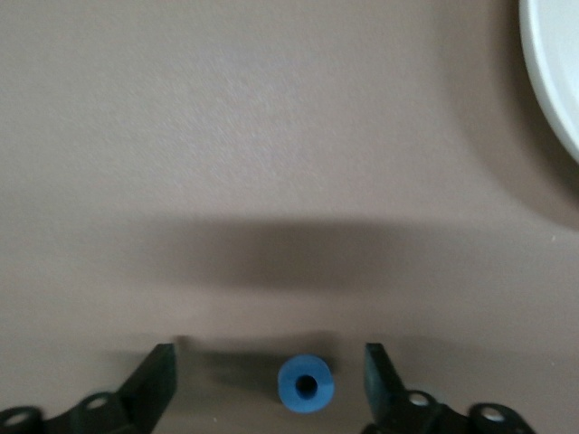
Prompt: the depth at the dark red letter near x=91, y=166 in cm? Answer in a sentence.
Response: I don't see any dark red letter in this image.

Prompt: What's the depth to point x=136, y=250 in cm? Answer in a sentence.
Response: Its depth is about 15.5 cm.

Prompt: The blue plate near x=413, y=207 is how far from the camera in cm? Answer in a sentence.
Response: I can't tell, because I don't see any blue plate.

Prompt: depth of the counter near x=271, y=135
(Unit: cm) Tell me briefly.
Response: 15.3 cm.

